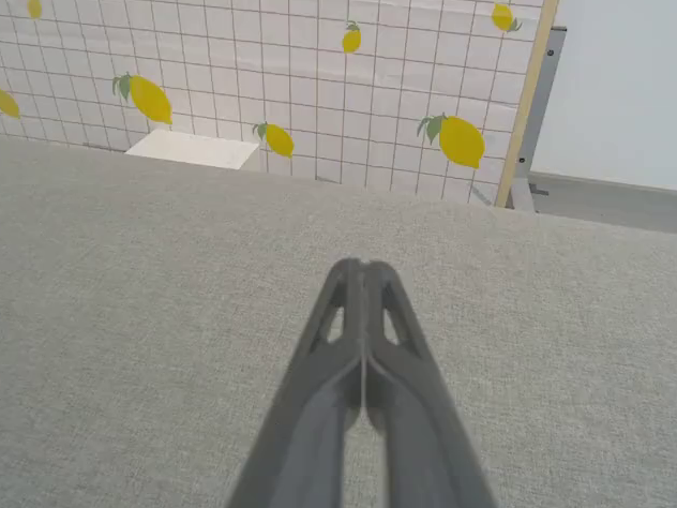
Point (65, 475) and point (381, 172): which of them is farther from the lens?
Point (381, 172).
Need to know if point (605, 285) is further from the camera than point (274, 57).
No.
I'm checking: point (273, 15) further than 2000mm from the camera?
No.
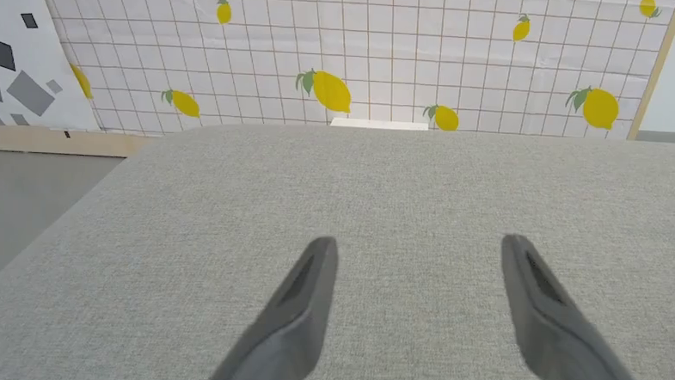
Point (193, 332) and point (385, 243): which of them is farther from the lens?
Point (385, 243).
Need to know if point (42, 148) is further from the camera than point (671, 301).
Yes.
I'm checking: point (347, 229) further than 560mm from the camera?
No.
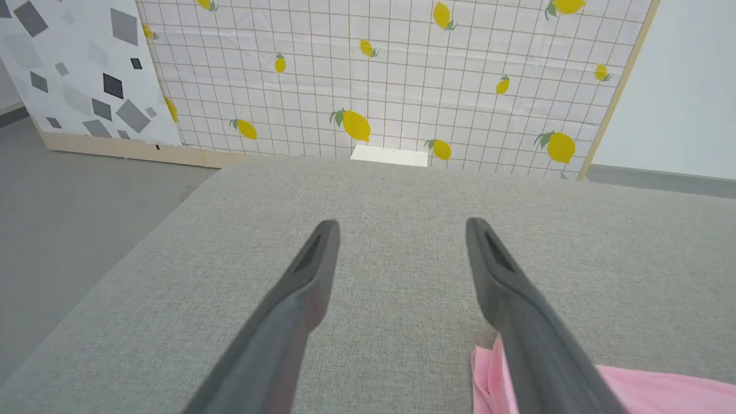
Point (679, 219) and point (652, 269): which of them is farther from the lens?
Point (679, 219).
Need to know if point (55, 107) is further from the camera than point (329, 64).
Yes.
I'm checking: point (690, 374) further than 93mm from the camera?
Yes.
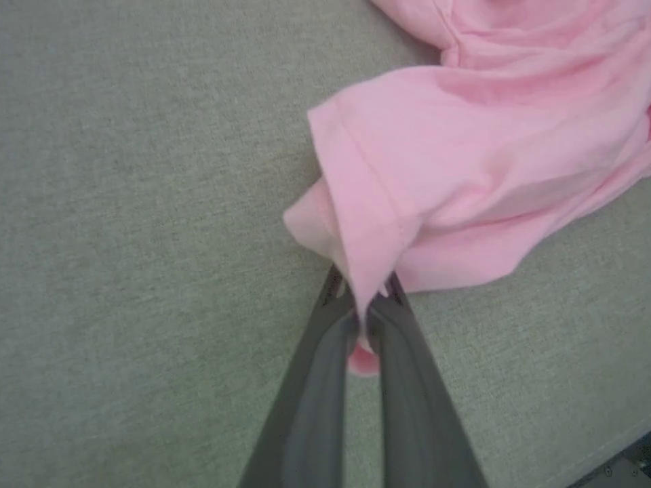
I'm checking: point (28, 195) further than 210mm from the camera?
No.
